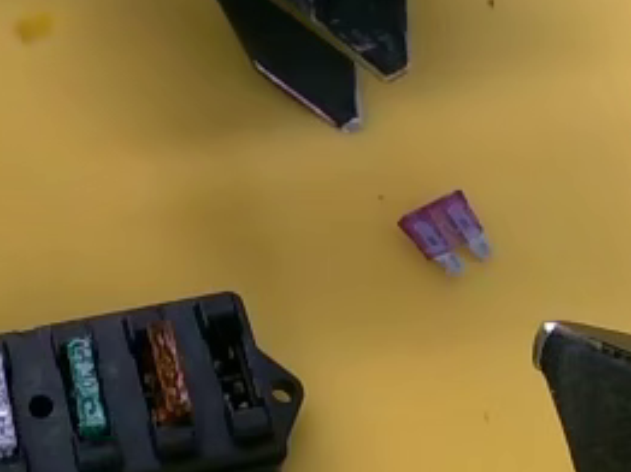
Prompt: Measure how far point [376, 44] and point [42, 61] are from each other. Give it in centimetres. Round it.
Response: About 10 cm.

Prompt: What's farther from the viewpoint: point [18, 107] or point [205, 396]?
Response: Point [18, 107].

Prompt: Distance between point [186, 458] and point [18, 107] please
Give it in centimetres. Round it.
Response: About 11 cm.

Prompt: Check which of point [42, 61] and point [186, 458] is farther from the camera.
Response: Point [42, 61].

